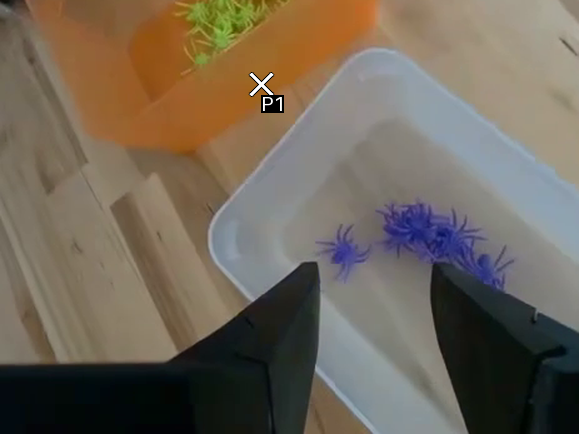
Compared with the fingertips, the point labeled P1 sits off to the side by 6.1 cm left.
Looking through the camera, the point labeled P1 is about 24.4 cm away.
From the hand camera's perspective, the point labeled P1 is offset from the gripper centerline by 4.0 cm up.
